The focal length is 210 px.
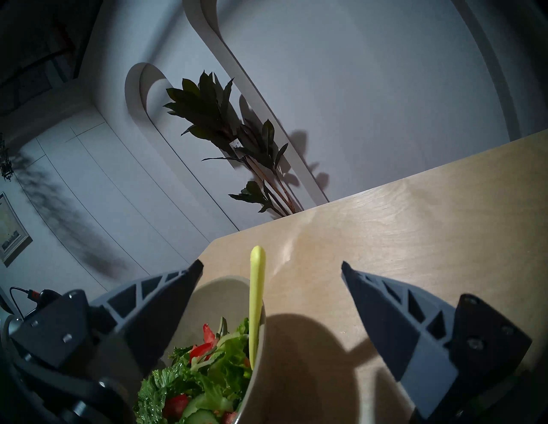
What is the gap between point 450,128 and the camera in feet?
3.241

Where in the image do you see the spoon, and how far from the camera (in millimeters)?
(256, 296), 130 millimeters

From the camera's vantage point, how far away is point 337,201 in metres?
0.434

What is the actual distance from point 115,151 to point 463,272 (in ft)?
9.522

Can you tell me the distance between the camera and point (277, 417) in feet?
0.520

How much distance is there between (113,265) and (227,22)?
2.364 m

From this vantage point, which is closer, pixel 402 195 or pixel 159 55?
pixel 402 195

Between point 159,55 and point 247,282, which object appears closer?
point 247,282

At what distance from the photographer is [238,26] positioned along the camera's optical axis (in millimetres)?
1242

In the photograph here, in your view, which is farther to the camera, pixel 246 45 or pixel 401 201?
pixel 246 45

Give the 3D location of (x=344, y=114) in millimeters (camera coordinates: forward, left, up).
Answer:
(1323, -487, 641)

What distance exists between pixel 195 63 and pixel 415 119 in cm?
148.6

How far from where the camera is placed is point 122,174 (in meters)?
2.178

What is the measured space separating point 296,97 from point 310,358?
153.1cm

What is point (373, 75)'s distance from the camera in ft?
3.617

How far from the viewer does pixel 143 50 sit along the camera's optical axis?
1428mm

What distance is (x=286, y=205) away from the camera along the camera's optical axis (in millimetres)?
1740

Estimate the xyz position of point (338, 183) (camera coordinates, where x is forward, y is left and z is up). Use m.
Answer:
(1.645, -0.537, 0.225)
